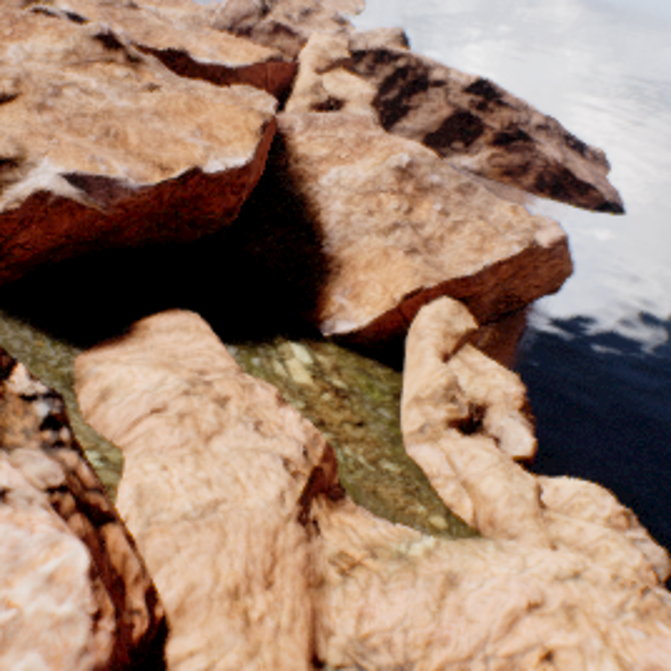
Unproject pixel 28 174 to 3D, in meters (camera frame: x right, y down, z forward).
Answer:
(-15.45, -8.14, 38.21)

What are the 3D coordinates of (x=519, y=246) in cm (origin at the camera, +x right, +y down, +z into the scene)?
(1282, -657, 5853)

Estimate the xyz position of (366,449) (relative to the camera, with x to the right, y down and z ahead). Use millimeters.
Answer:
(1378, 5648, 42022)

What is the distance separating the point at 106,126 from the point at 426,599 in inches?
1345

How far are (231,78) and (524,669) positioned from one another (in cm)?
6355

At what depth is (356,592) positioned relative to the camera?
29.0 m

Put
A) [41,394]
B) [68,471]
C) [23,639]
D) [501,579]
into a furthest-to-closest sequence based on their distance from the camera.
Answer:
[501,579], [41,394], [68,471], [23,639]

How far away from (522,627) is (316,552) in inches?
283

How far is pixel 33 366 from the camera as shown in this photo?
112ft

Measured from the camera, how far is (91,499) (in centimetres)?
2416

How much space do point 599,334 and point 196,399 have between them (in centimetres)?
4341

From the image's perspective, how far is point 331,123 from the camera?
71729mm

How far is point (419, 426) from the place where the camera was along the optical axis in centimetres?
4495

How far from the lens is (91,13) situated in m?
69.8

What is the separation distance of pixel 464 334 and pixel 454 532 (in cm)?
1577

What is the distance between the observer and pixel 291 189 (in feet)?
215

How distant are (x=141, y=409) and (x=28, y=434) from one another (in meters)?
8.63

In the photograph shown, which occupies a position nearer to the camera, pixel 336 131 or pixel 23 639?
pixel 23 639

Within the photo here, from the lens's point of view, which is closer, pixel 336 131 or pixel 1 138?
pixel 1 138

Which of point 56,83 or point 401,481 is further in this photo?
point 56,83

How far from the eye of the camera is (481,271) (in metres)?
56.1

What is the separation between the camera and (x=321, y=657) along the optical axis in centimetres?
2648

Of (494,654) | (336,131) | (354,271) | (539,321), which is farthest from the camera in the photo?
(336,131)
